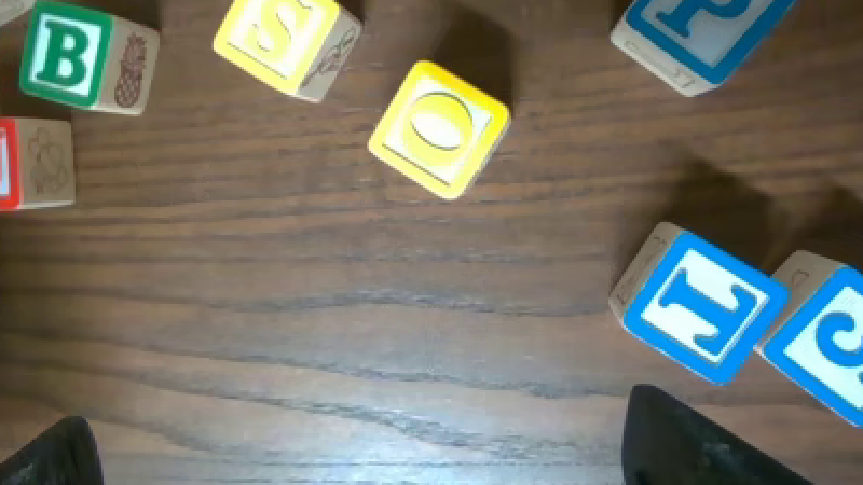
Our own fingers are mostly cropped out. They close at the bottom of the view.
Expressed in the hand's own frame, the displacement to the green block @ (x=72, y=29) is 3.3 in to the left, 1.2 in up and 5.9 in forward.
